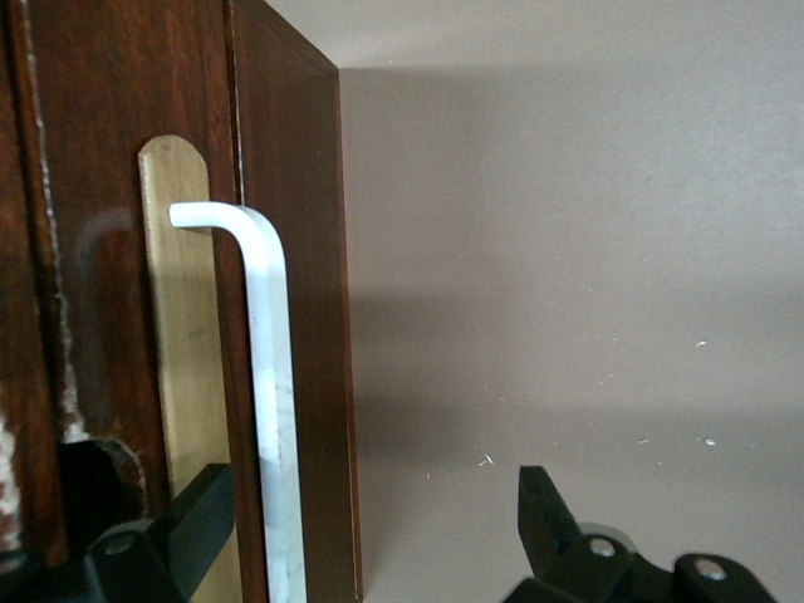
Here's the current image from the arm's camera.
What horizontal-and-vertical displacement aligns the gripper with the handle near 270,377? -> Approximately 33 mm to the left and 40 mm up.
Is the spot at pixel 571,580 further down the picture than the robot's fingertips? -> Yes.
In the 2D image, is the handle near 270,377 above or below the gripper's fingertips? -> The handle near 270,377 appears above the gripper's fingertips in the 2D image.
